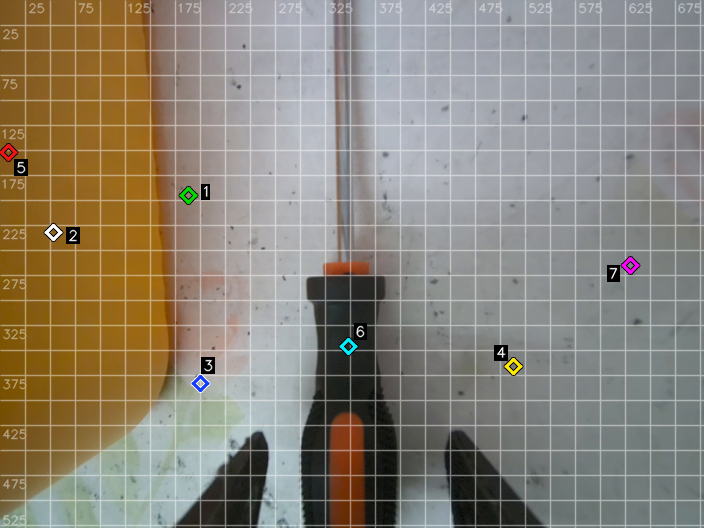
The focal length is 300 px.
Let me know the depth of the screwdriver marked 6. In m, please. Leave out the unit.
0.084

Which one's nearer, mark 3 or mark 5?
mark 5

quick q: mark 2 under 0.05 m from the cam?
no

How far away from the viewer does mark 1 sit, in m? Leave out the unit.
0.123

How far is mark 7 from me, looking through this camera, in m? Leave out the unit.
0.084

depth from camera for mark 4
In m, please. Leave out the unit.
0.093

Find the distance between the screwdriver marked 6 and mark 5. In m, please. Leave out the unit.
0.095

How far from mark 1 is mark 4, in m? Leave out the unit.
0.135

